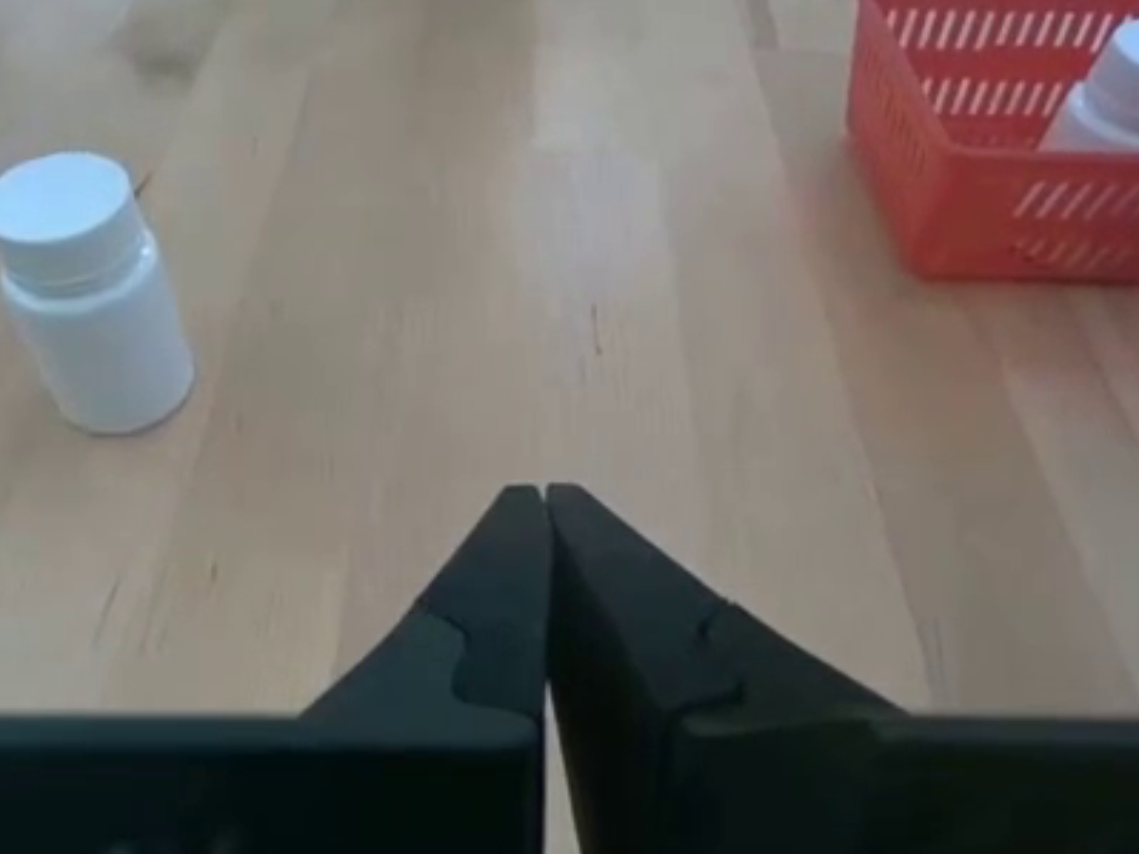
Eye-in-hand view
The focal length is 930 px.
* **the bottle at (x=87, y=287) actual length (inches):** 3.0
* **the bottle at (x=87, y=287) physical width (inches):** 1.5
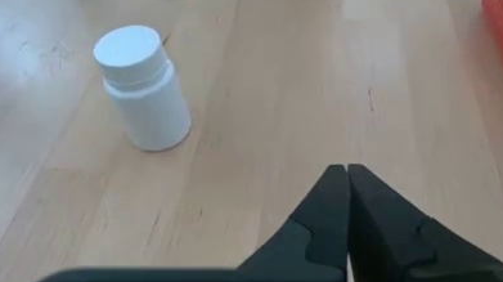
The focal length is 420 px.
* **the white cap at (x=129, y=54) physical width (inches):** 1.3
